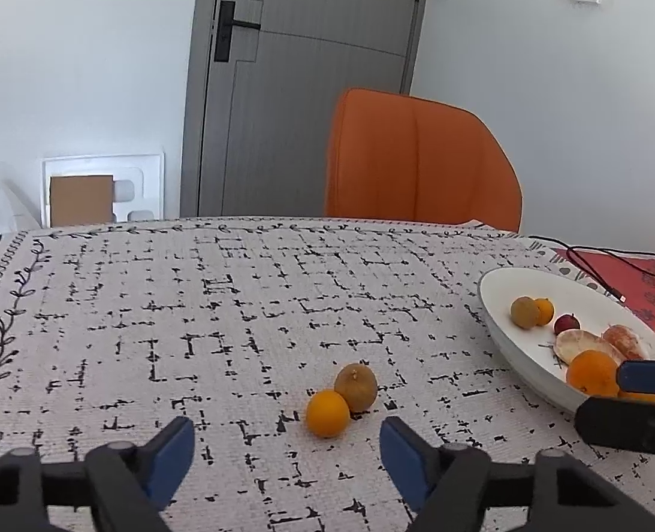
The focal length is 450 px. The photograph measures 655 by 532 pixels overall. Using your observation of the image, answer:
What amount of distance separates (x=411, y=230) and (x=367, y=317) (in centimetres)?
23.9

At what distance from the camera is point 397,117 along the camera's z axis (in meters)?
0.82

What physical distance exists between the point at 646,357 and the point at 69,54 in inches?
67.23

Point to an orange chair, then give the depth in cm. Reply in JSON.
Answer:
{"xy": [420, 160], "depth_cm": 87.5}

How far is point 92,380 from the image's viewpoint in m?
0.23

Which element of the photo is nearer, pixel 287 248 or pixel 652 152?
pixel 287 248

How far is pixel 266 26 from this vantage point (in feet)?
4.79

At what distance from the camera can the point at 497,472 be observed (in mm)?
85

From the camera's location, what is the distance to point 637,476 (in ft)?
0.74

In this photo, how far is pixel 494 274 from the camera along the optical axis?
1.238 feet

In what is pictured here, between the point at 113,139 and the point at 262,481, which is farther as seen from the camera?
the point at 113,139

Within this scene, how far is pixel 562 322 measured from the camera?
36.0cm

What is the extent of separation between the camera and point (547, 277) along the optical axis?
40.5cm

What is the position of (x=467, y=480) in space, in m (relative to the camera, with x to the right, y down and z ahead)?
(0.029, 0.042, 0.080)

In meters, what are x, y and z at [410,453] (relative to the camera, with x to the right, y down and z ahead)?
(0.022, 0.048, 0.107)

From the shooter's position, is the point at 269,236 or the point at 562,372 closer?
the point at 562,372

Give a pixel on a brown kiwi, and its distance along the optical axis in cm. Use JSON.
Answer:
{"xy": [356, 387], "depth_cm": 23.9}

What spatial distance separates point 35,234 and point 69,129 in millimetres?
1245

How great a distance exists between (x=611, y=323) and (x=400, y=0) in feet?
5.46

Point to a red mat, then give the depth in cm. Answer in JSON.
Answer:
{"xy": [642, 280], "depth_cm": 62.7}

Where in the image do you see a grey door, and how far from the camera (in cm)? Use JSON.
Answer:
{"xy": [301, 58], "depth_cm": 156.1}
